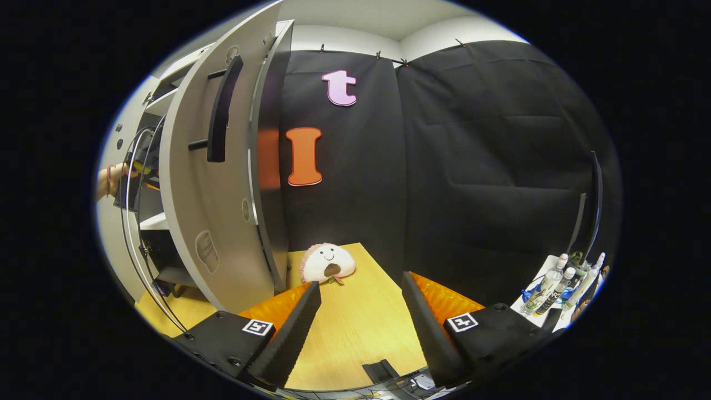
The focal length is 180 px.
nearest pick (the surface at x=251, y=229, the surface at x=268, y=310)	The surface at x=268, y=310
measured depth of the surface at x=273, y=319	7.7 cm
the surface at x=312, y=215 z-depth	82.5 cm
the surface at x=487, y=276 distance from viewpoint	64.2 cm
